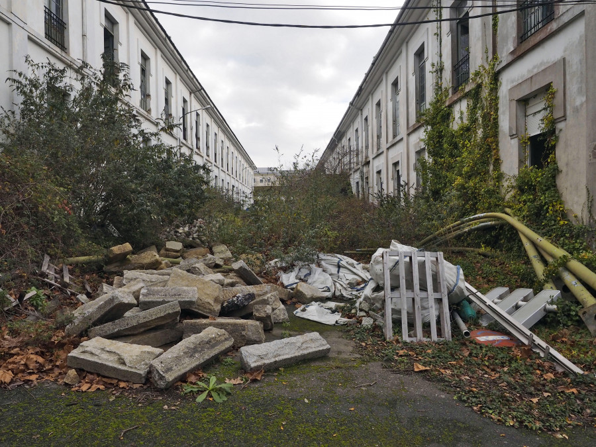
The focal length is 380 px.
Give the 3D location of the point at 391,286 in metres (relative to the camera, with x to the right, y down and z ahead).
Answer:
(1.19, 0.81, 4.90)

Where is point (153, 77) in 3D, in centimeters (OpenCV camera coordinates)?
(-602, -612, 1597)

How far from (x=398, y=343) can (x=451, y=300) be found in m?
1.04

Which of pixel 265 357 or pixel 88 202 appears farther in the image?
pixel 88 202

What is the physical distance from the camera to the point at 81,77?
8000 millimetres

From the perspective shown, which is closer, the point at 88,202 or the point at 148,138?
the point at 88,202

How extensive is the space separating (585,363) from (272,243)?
21.0ft

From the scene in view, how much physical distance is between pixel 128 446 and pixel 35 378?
1469mm

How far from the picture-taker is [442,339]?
4312mm

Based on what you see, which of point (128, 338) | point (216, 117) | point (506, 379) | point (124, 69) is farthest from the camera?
point (216, 117)

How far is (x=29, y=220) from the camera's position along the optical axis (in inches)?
201

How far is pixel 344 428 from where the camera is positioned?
258 centimetres

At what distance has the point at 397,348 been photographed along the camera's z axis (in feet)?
13.4

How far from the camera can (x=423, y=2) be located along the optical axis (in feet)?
38.3

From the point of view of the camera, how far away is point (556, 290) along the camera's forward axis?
5012mm

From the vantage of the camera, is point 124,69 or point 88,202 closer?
point 88,202

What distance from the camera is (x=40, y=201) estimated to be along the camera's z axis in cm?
510

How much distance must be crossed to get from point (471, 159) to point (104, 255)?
8129mm

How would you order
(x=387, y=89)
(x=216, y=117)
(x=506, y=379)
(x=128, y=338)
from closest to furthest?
(x=506, y=379), (x=128, y=338), (x=387, y=89), (x=216, y=117)

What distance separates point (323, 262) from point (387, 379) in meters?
4.36

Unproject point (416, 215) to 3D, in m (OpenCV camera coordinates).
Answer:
(2.79, -0.19, 8.97)

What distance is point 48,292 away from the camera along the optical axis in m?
5.08

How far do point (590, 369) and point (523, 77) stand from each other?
6.07m
